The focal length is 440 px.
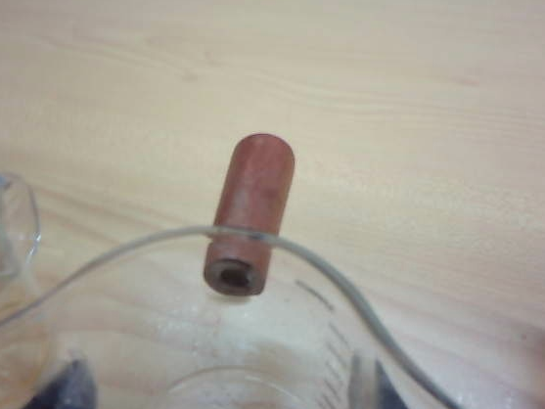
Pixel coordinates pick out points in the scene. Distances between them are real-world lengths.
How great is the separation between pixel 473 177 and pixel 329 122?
7.7 centimetres

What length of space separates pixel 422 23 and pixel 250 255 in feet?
0.951

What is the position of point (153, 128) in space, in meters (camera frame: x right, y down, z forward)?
(-0.066, -0.042, 0.242)

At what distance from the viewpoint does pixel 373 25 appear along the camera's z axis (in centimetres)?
32.1

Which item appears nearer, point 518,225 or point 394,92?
point 518,225

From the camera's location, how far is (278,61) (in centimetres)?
29.0

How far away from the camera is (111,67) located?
293mm

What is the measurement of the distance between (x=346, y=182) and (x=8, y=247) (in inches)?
5.88

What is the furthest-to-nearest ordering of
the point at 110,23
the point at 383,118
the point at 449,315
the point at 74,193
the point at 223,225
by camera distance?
the point at 110,23
the point at 383,118
the point at 74,193
the point at 449,315
the point at 223,225

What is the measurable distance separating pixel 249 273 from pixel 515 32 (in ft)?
0.996

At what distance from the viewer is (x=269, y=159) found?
115 millimetres

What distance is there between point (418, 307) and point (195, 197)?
105 mm

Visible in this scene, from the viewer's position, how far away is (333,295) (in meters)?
0.162

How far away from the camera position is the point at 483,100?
0.818ft

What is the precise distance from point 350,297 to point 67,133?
177mm

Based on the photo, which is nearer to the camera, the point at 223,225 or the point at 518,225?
the point at 223,225

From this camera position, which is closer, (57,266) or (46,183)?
(57,266)

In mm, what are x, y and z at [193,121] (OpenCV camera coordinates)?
(-44, -46, 246)

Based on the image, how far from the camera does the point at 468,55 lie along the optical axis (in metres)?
0.286

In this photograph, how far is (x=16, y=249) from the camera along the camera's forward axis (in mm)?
185

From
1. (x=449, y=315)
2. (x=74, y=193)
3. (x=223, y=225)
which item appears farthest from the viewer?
(x=74, y=193)

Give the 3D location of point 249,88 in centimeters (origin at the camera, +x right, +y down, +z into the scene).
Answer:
(-1.4, -7.0, 26.8)

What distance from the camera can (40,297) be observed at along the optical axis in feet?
0.547
